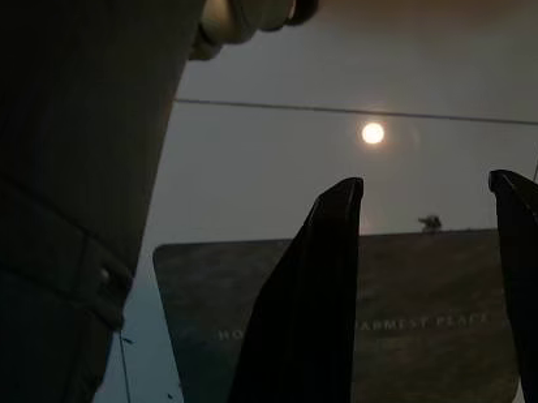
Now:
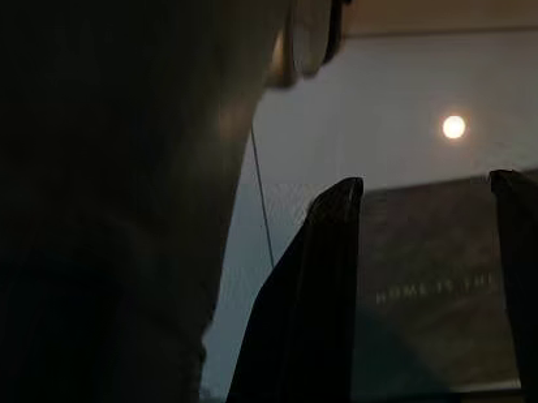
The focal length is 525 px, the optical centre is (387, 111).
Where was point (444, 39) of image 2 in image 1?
[293, 115]
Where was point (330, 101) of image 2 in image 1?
[179, 158]
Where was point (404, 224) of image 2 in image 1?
[249, 274]
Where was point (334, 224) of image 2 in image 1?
on the gripper
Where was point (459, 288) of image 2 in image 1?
hidden
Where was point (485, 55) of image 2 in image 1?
[332, 132]
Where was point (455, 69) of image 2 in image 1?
[303, 142]
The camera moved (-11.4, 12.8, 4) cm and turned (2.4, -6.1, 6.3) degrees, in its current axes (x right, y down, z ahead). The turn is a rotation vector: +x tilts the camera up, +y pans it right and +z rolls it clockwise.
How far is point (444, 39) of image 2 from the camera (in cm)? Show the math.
Match in image 1: (293, 115)
Lens distortion: small
Corrected for the turn = (293, 115) rotated by (-2.4, 6.1, -6.3) degrees = (352, 144)
Parallax in y = 144 - 39 = 105 px
Pixels from centre = 144 - 111 = 33 px
Depth = (focal length · move down - pixels from centre · move ahead) / parallax = (525 · 12.8 - 33 · 4) / 105 = (6720 - 132) / 105 = 6588 / 105 = 62.7 cm
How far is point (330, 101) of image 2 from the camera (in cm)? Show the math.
Match in image 1: (179, 158)
Lens distortion: small
Corrected for the turn = (179, 158) rotated by (-2.4, 6.1, -6.3) degrees = (248, 197)
Parallax in y = 197 - 101 = 96 px
Pixels from centre = 197 - 111 = 86 px
Depth = (focal length · move down - pixels from centre · move ahead) / parallax = (525 · 12.8 - 86 · 4) / 96 = (6720 - 344) / 96 = 6376 / 96 = 66.4 cm
